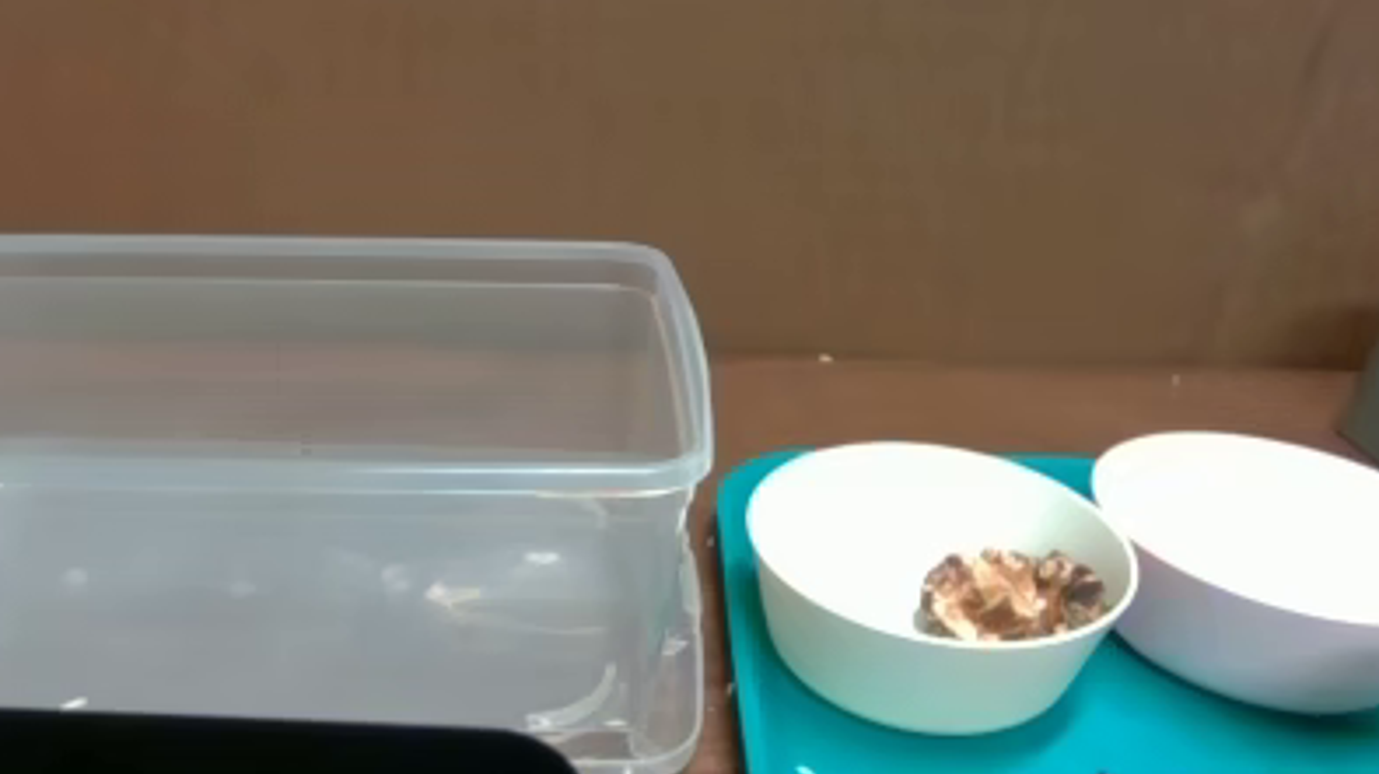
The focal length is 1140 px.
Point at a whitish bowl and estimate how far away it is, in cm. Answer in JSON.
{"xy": [866, 513], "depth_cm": 40.7}
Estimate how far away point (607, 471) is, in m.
0.29
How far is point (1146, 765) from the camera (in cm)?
34.4
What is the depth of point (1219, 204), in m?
0.57
